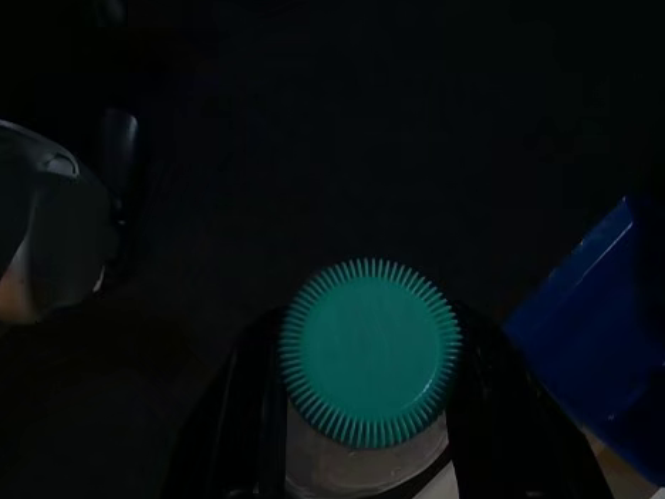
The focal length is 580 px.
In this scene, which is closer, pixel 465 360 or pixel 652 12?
pixel 465 360

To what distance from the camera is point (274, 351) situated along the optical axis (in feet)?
0.290

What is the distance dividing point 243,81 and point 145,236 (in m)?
0.186

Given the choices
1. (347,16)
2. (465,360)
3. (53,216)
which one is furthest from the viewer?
(347,16)

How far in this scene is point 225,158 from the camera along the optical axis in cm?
57.0

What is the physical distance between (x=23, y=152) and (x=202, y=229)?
0.320 meters

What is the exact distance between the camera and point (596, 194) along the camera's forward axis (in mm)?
643

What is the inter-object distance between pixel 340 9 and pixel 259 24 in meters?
0.082

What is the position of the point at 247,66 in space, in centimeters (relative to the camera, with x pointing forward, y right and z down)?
(55.5, -8.5, -18.2)

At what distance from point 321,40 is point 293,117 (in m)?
0.081

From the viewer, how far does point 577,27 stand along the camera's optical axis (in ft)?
1.967

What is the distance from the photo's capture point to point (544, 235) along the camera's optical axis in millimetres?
638

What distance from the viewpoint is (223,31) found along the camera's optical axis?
0.544 meters

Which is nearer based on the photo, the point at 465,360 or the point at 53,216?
the point at 465,360

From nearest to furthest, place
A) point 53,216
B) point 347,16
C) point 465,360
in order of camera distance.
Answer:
1. point 465,360
2. point 53,216
3. point 347,16

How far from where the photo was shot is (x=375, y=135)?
58.9cm

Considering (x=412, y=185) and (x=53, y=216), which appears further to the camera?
(x=412, y=185)

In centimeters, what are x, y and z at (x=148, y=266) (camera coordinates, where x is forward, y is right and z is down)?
(57.5, -18.9, 1.8)

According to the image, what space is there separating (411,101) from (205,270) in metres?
0.277

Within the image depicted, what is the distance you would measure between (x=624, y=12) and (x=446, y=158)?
24.7cm

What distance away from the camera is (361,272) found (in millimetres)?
91

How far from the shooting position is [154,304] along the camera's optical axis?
587 mm

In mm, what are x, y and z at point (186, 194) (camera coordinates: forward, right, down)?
(572, -149, -56)
